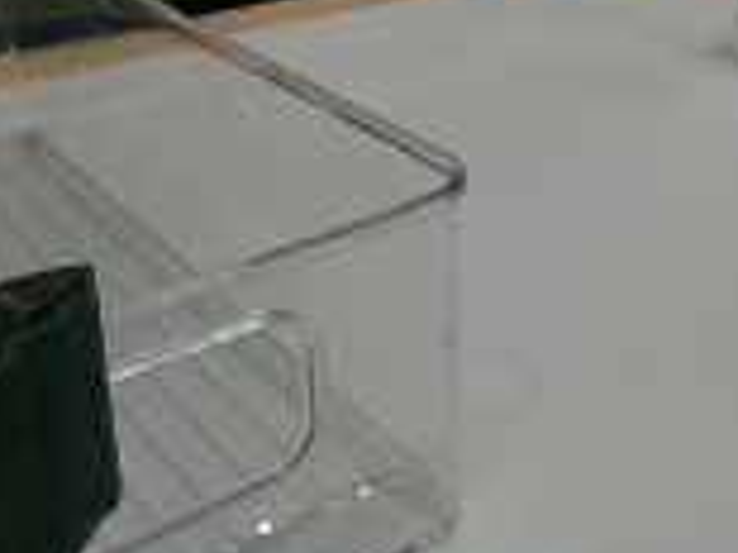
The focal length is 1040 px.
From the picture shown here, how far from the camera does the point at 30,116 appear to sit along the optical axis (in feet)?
1.276

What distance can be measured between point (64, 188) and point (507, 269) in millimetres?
150

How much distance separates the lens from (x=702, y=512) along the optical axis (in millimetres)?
208

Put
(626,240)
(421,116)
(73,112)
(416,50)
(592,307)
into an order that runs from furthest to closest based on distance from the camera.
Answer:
(416,50) → (421,116) → (73,112) → (626,240) → (592,307)

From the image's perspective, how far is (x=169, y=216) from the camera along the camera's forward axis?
30.3cm

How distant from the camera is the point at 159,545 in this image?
0.171 metres

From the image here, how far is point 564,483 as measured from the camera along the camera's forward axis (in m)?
0.218

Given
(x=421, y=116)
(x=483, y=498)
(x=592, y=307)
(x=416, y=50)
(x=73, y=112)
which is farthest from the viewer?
(x=416, y=50)

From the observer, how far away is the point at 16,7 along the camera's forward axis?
1.172ft

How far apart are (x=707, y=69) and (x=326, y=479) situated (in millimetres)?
320

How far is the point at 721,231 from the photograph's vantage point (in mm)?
310

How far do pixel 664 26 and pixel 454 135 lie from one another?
16.5cm

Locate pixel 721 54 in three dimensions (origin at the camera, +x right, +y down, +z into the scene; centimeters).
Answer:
(15.9, -10.0, 44.9)

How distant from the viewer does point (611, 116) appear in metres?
0.389

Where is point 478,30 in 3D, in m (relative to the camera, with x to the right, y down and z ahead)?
(0.052, -0.115, 0.482)

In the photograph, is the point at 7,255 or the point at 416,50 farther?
the point at 416,50

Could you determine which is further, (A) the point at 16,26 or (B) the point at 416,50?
(B) the point at 416,50

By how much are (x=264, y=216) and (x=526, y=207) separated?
0.112m

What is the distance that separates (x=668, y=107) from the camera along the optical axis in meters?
0.396

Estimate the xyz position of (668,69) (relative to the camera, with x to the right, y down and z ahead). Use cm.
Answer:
(13.0, -9.0, 43.5)

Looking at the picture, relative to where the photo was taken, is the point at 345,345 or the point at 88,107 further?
the point at 88,107

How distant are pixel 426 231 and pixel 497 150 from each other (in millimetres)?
206

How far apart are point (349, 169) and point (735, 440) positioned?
0.352 ft
